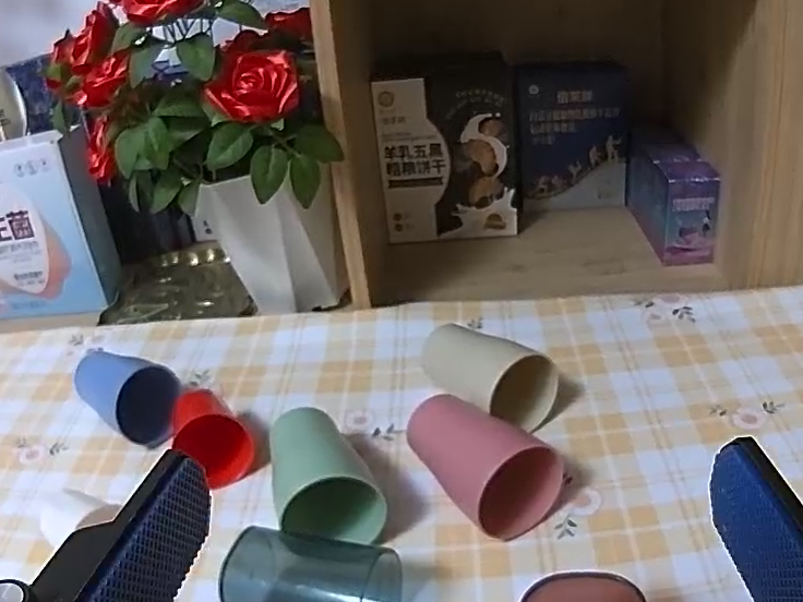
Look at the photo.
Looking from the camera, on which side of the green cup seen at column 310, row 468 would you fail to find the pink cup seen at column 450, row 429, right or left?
left
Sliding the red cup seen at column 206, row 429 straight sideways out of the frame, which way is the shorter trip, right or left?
left
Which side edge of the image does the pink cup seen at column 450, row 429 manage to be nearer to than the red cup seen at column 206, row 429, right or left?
right
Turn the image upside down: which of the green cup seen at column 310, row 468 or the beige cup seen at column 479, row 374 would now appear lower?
the beige cup
